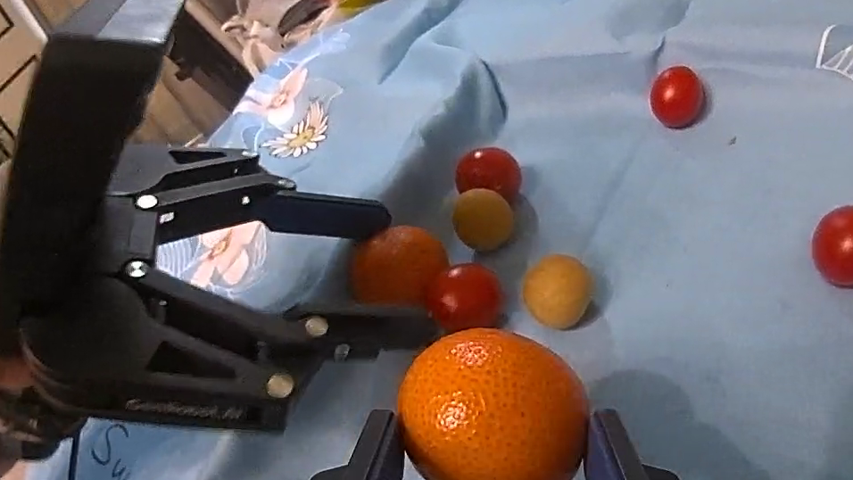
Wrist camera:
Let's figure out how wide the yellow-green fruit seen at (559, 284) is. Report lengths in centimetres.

about 2.6cm

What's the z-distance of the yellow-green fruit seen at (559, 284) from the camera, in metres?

about 0.193m

